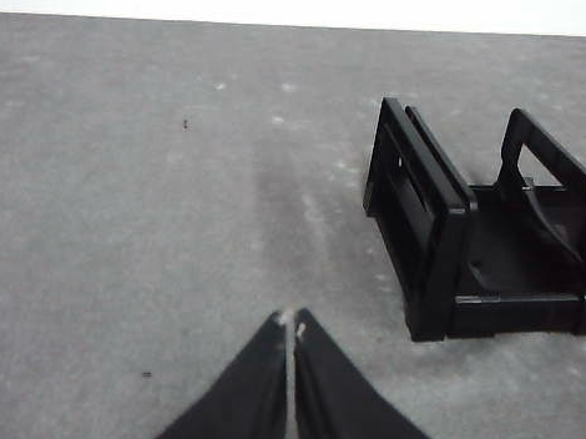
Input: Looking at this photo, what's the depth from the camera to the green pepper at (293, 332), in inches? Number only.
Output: Not in the image
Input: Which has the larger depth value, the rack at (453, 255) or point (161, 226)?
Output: point (161, 226)
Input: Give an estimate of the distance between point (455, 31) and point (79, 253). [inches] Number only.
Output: 23.2
